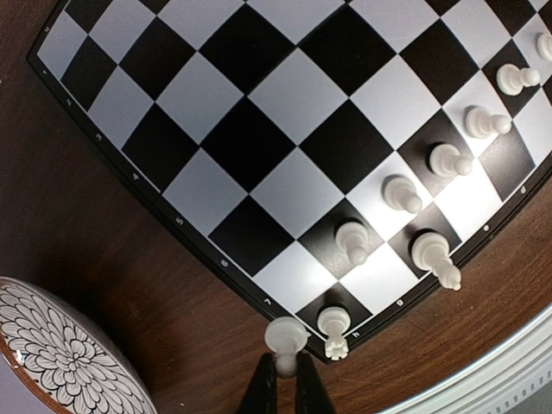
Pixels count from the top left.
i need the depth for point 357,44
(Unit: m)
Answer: roughly 0.110 metres
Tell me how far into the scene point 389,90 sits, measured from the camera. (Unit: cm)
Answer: roughly 11.5 centimetres
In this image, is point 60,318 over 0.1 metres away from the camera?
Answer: yes
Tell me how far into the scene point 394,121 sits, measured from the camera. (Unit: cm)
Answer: roughly 11.9 centimetres
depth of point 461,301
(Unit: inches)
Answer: roughly 6.4 inches
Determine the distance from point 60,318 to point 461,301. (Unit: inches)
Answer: roughly 12.2 inches
